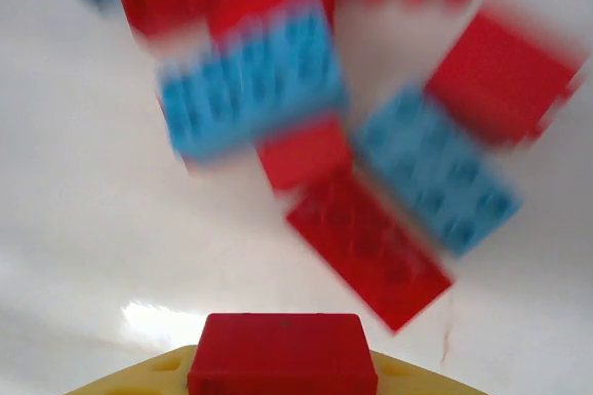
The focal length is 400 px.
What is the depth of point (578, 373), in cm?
16.6
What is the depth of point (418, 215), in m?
0.15
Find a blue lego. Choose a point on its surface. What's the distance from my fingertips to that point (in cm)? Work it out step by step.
Where the fingertips would meet: pixel (282, 370), depth ≈ 9.4 cm
Blue lego: pixel (421, 155), depth ≈ 15.2 cm
Ahead = object depth - fingertip depth = 15.2 - 9.4 = 5.8 cm
Right of the fingertips ≈ 5.3 cm
Down from the fingertips ≈ -6.1 cm
Total distance = √(ahead² + right² + down²) = √(5.8² + 5.3² + (-6.1)²) = 9.9 cm
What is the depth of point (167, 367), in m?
0.08
